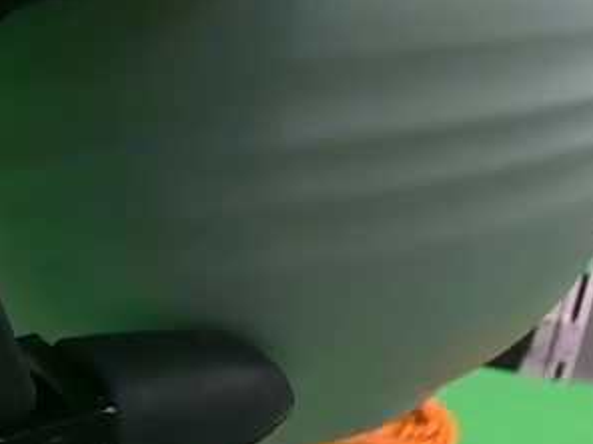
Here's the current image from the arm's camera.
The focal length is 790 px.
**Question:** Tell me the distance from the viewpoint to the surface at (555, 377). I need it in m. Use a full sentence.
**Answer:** The surface at (555, 377) sits 1.218 m from the camera.

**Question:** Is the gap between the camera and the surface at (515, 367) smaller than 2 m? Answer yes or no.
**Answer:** yes

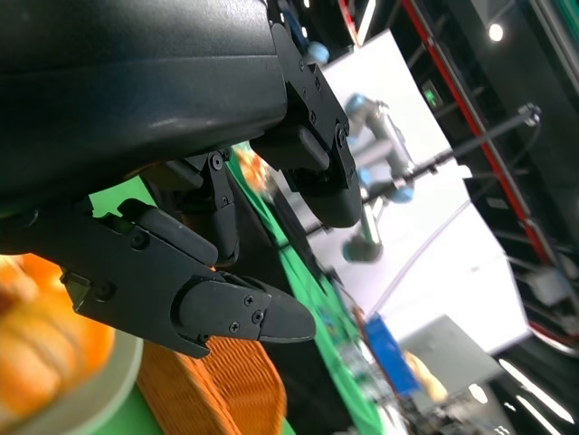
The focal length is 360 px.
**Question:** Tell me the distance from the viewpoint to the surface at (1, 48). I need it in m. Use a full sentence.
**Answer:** The surface at (1, 48) sits 0.040 m from the camera.

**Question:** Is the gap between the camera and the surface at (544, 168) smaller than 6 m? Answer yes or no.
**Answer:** yes

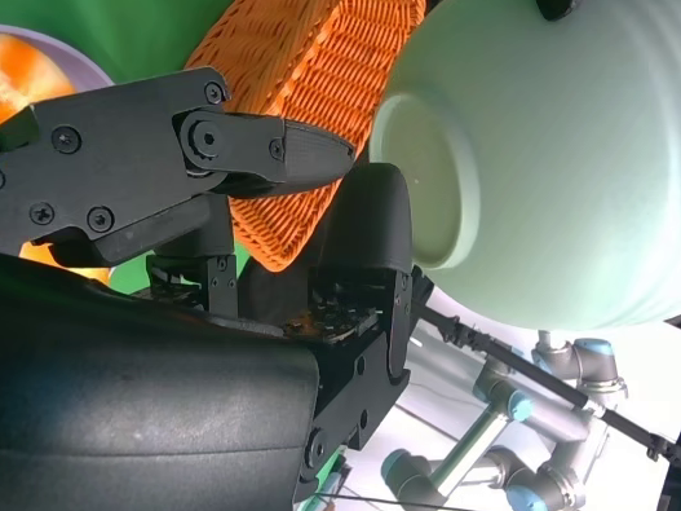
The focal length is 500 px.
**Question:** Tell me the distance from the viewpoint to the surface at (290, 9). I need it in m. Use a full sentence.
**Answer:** The surface at (290, 9) sits 0.321 m from the camera.

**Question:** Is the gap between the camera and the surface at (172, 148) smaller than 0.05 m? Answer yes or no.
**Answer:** no

